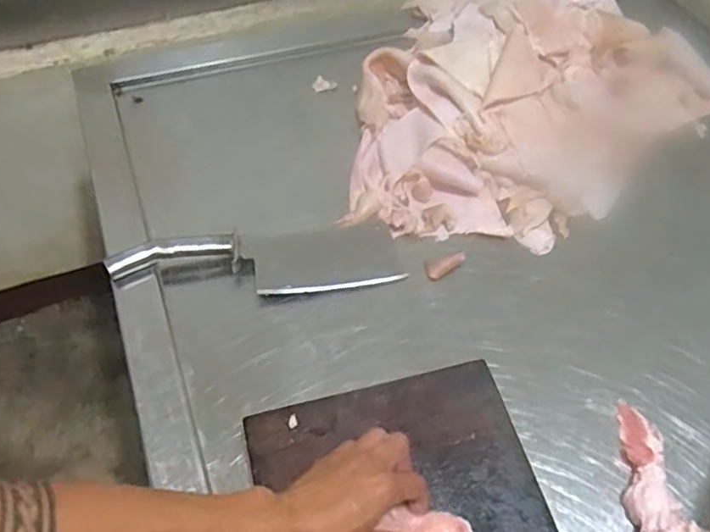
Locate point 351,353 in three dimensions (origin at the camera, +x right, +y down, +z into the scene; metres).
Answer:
(-0.004, 0.097, 0.692)

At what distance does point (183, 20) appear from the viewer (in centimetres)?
124.9

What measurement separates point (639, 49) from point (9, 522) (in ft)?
3.17

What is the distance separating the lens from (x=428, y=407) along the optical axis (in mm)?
626

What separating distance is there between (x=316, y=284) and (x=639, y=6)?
0.79 m

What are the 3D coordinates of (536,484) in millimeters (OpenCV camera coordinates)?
(168, 202, 573)

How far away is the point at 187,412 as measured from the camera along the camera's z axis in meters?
0.64

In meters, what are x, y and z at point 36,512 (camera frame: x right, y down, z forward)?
(-0.183, 0.142, 0.362)

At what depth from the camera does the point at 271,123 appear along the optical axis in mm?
983

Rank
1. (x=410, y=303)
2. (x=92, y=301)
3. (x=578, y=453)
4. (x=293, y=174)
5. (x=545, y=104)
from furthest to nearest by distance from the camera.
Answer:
(x=92, y=301), (x=293, y=174), (x=545, y=104), (x=410, y=303), (x=578, y=453)

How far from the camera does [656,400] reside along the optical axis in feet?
2.17

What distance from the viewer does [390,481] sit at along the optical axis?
499 mm

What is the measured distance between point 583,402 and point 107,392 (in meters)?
1.58

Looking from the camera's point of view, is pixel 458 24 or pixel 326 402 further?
pixel 458 24

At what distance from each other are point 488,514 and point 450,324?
22.1 cm

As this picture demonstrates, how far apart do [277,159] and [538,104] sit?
0.41 metres

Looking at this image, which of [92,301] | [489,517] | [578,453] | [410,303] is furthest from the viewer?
[92,301]

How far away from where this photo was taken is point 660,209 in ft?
2.73

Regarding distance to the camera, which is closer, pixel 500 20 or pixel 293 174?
pixel 500 20

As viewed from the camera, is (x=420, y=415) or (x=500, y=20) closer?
(x=420, y=415)

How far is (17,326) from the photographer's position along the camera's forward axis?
1811 millimetres

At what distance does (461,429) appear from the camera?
61.1 centimetres

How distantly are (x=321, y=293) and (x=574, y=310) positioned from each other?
30.3 centimetres
